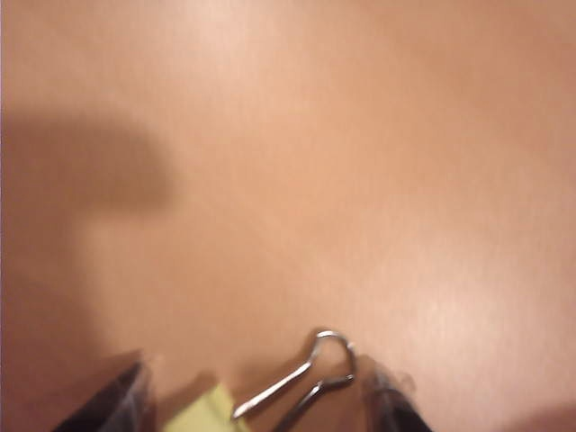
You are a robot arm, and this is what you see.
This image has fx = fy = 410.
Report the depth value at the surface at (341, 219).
4.4 inches.

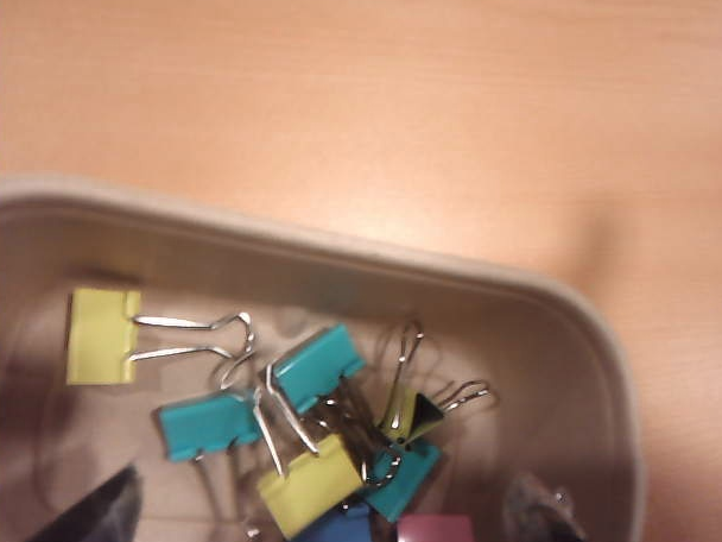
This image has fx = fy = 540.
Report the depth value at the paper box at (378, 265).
5.9 inches.

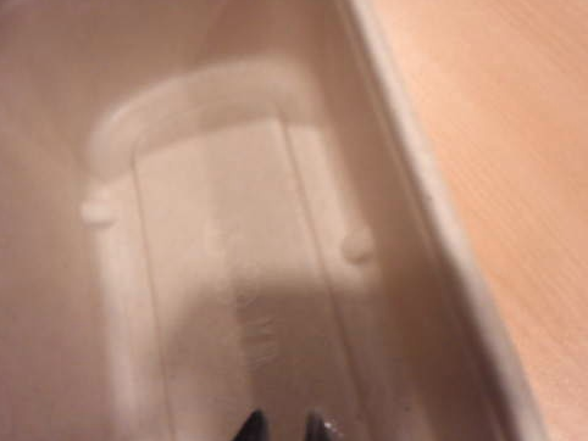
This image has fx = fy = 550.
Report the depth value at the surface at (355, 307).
5.9 inches.

